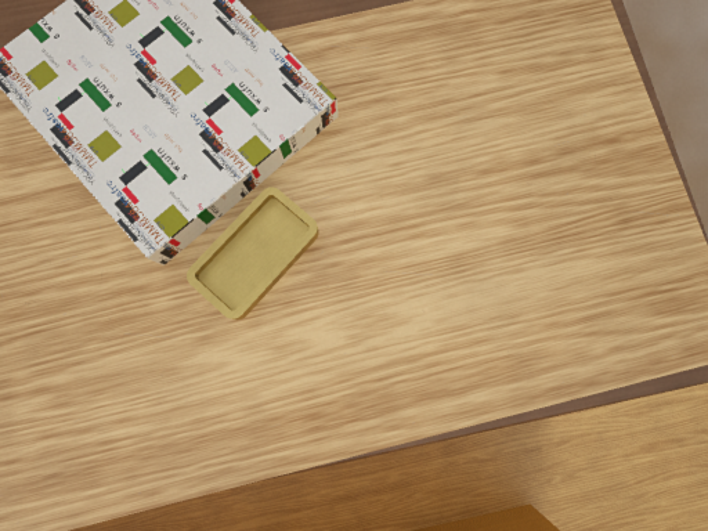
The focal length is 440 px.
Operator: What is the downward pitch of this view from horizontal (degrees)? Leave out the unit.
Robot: 80
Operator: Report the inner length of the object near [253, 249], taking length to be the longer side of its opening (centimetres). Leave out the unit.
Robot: 9.0
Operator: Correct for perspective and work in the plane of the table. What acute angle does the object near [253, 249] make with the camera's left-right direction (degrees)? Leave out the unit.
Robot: 49
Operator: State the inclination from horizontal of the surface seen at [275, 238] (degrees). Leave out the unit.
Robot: 0
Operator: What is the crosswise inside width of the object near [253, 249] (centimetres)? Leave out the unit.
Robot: 4.4
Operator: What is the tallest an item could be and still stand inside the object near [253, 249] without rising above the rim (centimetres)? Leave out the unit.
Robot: 0.8
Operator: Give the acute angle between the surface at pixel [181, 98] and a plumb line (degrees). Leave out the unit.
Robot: 90
